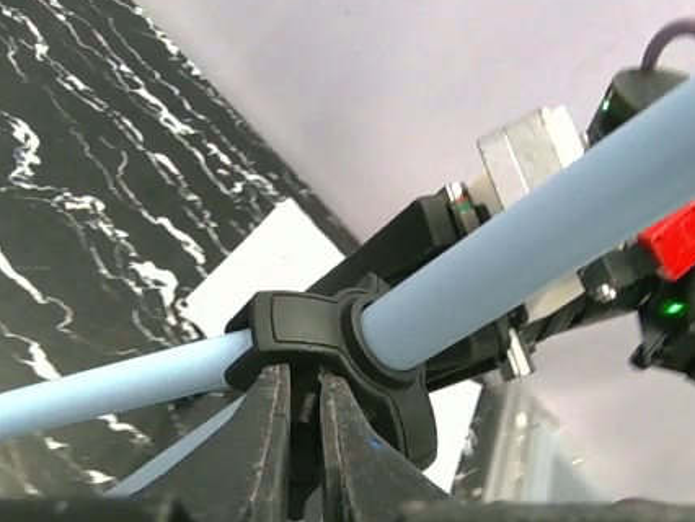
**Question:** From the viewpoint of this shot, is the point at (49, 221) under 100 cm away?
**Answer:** Yes

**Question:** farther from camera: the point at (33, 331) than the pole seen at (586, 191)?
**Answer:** Yes

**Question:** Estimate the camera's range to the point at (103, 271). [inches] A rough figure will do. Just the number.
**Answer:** 18

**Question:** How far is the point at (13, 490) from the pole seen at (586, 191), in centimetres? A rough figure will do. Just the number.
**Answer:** 35

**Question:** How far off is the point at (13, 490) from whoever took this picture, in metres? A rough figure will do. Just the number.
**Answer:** 0.34

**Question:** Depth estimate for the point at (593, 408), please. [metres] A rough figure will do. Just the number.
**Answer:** 0.79

